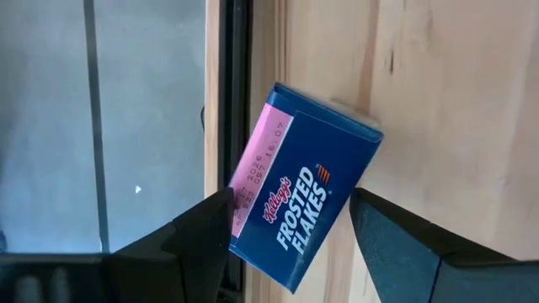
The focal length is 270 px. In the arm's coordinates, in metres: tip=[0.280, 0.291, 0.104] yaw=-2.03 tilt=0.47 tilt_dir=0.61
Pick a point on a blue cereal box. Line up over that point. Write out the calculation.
Blue cereal box: pixel (312, 147)
Where the gripper would land: (296, 201)
Gap right in the picture: about 0.008 m
Gap up in the picture: about 0.023 m
Picture right, in the arm's axes = (cos(yaw), sin(yaw)) = (cos(-2.03), sin(-2.03)) = (-0.443, -0.896)
Picture up, in the arm's axes = (-sin(yaw), cos(yaw)) = (0.896, -0.443)
Move = gap right * picture right + gap up * picture up = 0.008 * (-0.443, -0.896) + 0.023 * (0.896, -0.443) = (0.017, -0.017) m
New position = tip + move = (0.280, 0.291) + (0.017, -0.017) = (0.297, 0.274) m
Distance to move = sqrt(0.017^2 + (-0.017)^2) = 0.024 m
Already lined up (within 0.02 m)? 0.024 >= 0.02, so no
